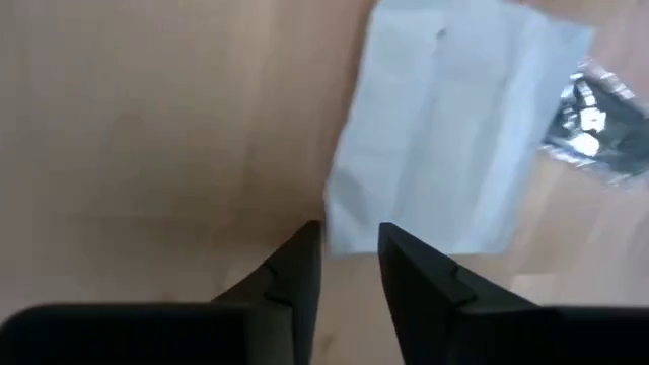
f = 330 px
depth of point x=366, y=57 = 9.8 cm
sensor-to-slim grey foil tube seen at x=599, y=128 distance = 14.9 cm
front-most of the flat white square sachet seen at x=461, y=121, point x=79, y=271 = Point x=79, y=271
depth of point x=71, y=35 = 7.2 cm
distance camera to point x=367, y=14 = 9.4 cm
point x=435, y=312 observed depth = 6.6 cm
